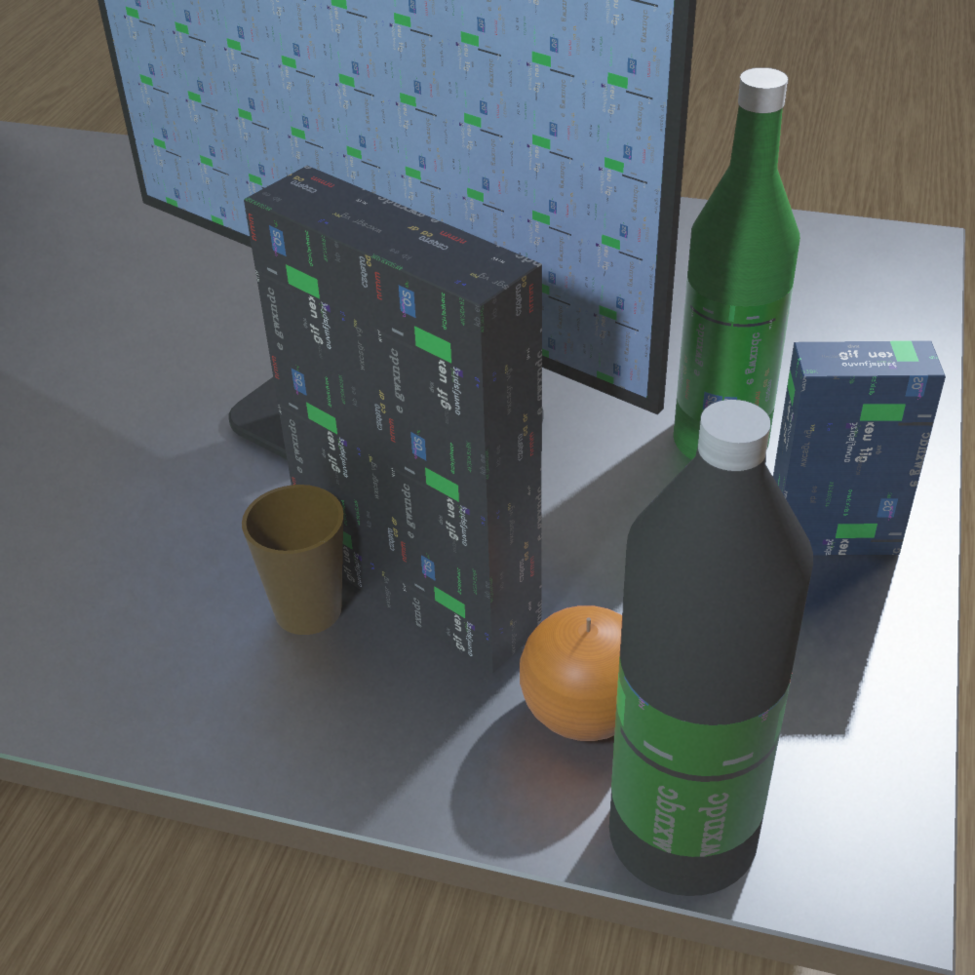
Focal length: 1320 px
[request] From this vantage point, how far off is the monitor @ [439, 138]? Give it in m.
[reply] It's roughly 0.859 m from the lens.
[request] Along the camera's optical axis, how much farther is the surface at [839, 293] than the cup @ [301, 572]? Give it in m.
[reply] The surface at [839, 293] is farther by 0.345 m.
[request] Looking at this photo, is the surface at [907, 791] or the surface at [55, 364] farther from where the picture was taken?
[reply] The farther one is the surface at [55, 364].
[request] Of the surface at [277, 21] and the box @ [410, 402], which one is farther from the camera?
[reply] Farther: the surface at [277, 21]
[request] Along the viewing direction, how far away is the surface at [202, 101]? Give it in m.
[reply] 0.986 m, roughly.
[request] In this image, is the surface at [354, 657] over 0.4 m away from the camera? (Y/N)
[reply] Y.
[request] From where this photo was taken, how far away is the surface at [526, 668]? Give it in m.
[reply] Roughly 0.806 m from the viewpoint.
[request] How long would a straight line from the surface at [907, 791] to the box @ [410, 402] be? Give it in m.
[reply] It's about 0.381 m.
